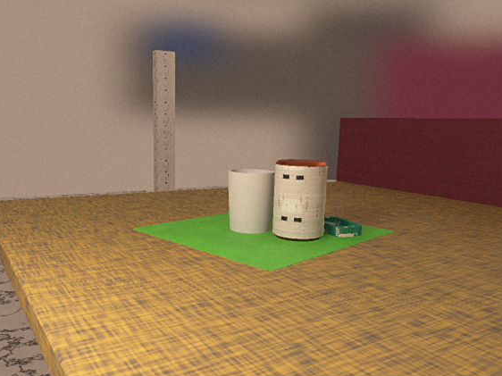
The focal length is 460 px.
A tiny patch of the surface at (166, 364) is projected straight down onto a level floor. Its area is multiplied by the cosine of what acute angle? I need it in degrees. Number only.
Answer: 0
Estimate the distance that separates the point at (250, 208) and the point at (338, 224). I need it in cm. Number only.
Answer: 15.5
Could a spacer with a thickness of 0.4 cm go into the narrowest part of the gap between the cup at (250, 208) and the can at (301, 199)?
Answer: yes
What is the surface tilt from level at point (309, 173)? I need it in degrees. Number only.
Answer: 90
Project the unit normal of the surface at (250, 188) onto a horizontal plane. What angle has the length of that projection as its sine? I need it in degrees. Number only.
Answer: 88
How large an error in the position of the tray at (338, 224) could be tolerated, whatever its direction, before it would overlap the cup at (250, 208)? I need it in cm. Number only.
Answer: 7.2
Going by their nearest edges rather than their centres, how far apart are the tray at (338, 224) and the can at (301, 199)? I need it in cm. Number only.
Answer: 1.5
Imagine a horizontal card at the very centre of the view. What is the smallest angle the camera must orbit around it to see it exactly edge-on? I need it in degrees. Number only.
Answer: 8
